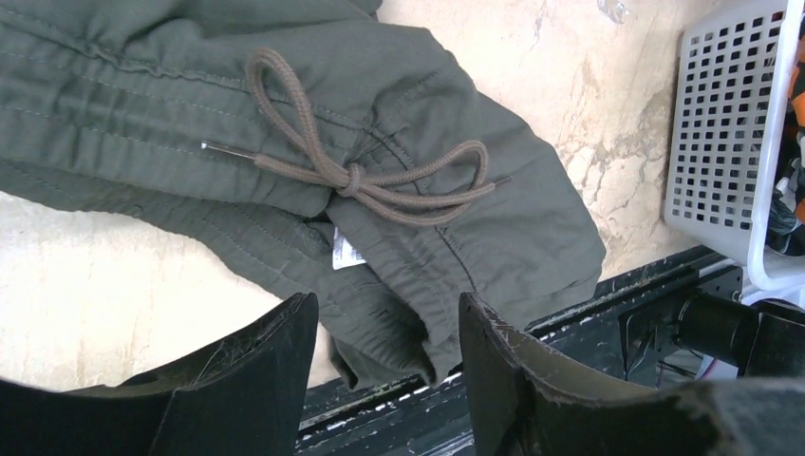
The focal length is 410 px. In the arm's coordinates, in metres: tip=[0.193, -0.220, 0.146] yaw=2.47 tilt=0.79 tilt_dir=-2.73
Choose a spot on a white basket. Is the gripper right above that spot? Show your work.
White basket: pixel (736, 68)
Going straight down, the gripper lands at: (322, 251)
Gap right in the image ~ 0.332 m
Gap up in the image ~ 0.131 m
Image right, in the arm's axes = (cos(yaw), sin(yaw)) = (cos(2.47), sin(2.47)) = (-0.783, 0.622)
Image up, in the arm's axes = (-sin(yaw), cos(yaw)) = (-0.622, -0.783)
Move = gap right * image right + gap up * image up = 0.332 * (-0.783, 0.622) + 0.131 * (-0.622, -0.783) = (-0.341, 0.104) m
Target = tip + move = (0.193, -0.220) + (-0.341, 0.104) = (-0.148, -0.116) m
Length of the move = sqrt((-0.341)**2 + 0.104**2) = 0.357 m
Lined up (within 0.02 m)? 0.357 >= 0.02, so no
